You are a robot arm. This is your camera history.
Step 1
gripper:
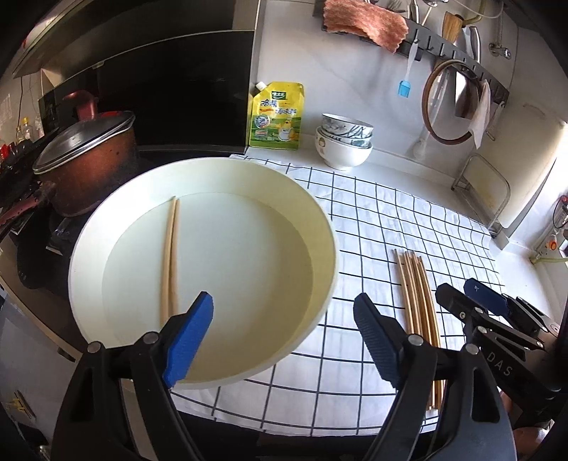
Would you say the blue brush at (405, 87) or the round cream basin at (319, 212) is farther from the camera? the blue brush
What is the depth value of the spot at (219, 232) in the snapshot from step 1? 10.5 in
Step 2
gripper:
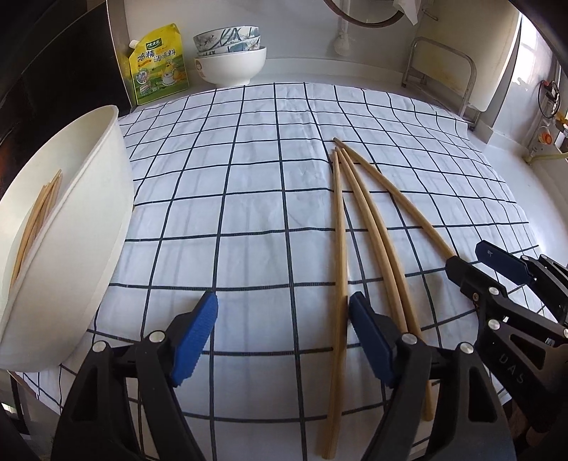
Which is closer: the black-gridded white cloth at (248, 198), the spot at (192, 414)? the spot at (192, 414)
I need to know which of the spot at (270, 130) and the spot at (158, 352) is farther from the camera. the spot at (270, 130)
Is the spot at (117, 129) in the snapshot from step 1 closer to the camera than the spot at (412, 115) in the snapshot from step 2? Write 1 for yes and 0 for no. 1
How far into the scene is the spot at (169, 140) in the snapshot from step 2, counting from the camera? 8.6 in
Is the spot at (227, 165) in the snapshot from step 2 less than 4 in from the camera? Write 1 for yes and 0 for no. 0
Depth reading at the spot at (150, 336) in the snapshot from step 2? 2.7 in
